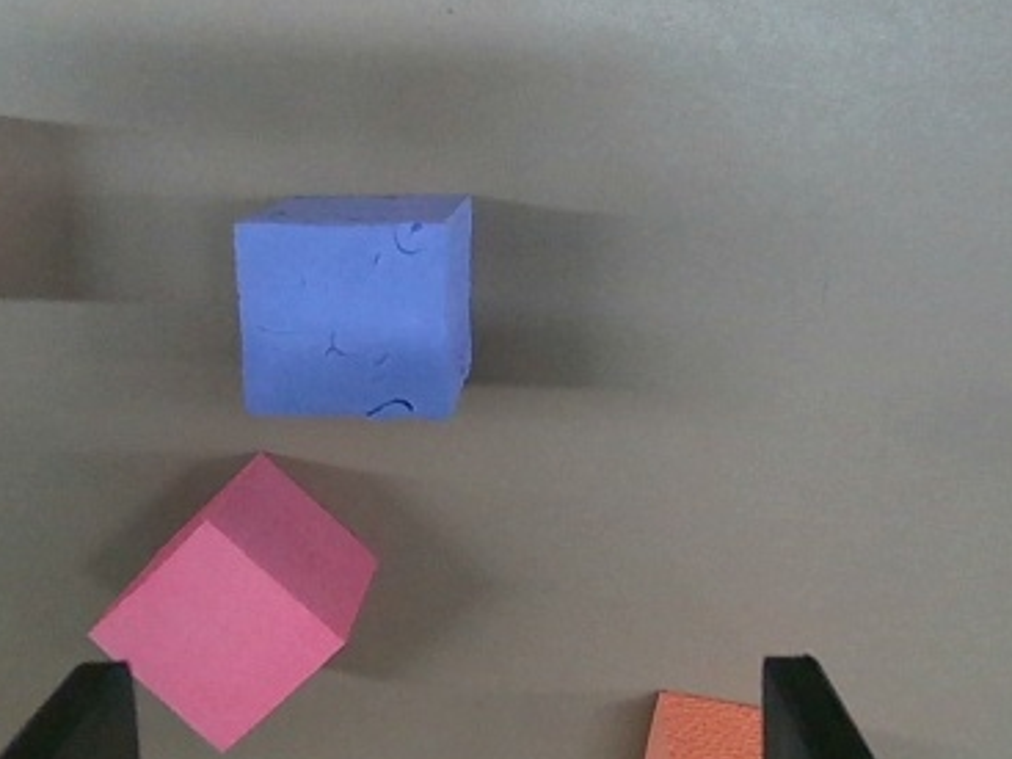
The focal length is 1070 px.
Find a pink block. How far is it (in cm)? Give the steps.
Pixel: (249, 600)
Endpoints: (154, 694), (332, 517)
Size in the image = sqrt((332 - 154)^2 + (694 - 517)^2) = 251 px
Actual size: about 8.0 cm
Depth = focal length * actual size / size in the image = 1070 * 8.0 / 251 = 34.1 cm
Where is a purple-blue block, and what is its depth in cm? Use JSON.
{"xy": [354, 282], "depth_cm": 30.8}
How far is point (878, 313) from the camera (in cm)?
36.2
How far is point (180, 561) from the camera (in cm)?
33.1
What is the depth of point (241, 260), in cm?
30.9
